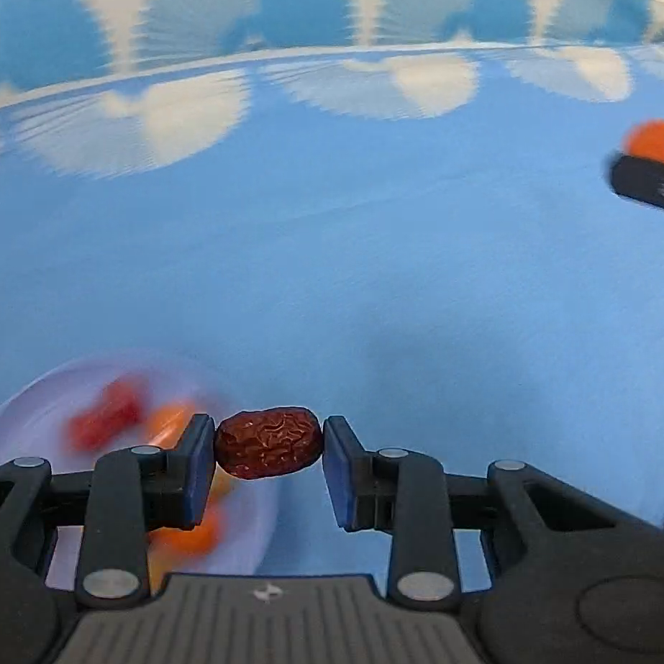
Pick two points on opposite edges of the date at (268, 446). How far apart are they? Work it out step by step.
Physical span ≈ 1.9 cm
Opposite edges: (265, 409), (272, 477)
Span in the image = sqrt((272 - 265)^2 + (477 - 409)^2) = 68 px
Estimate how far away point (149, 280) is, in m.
0.416
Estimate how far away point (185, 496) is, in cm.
9.7
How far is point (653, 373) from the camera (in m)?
0.339
